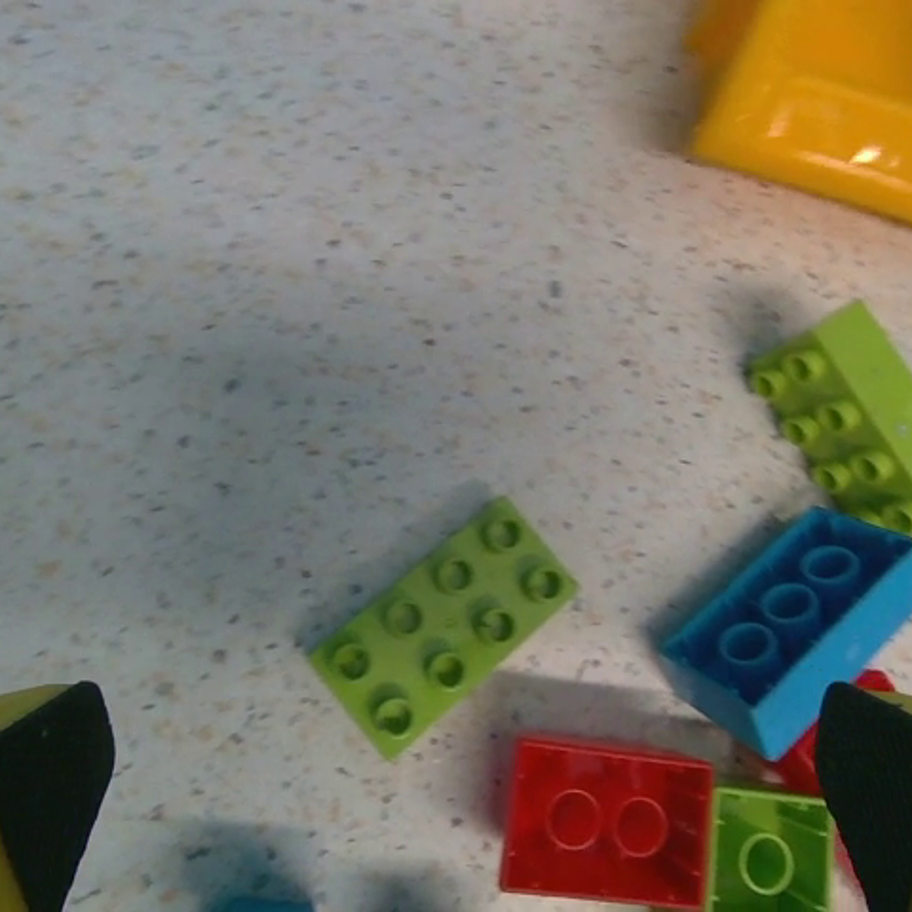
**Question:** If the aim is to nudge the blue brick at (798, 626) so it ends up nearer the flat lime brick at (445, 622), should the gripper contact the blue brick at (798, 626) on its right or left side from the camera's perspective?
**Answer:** right

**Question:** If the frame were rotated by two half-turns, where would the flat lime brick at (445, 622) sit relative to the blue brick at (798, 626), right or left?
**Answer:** left

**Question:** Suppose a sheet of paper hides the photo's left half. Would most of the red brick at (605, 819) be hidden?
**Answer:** no

